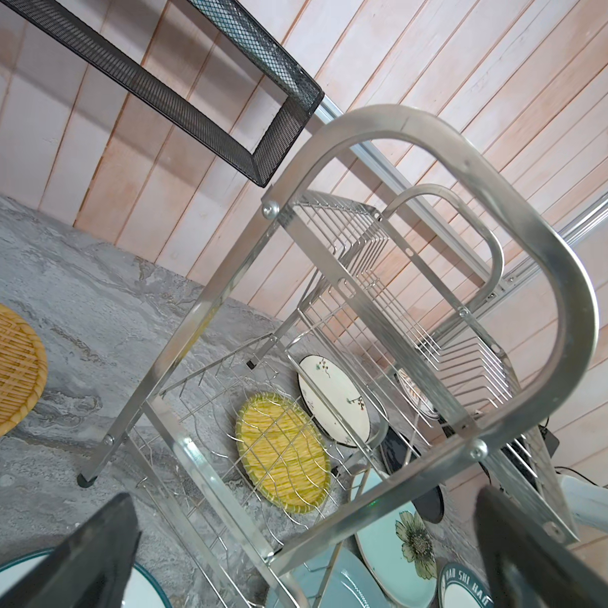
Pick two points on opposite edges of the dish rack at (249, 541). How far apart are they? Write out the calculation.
True span ≈ 27.3 cm
Edges: (209, 280), (573, 522)
Apparent span = √((573 - 209)² + (522 - 280)²) = 437 px
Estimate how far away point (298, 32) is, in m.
0.488
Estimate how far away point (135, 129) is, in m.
0.514
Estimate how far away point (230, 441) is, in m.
0.484
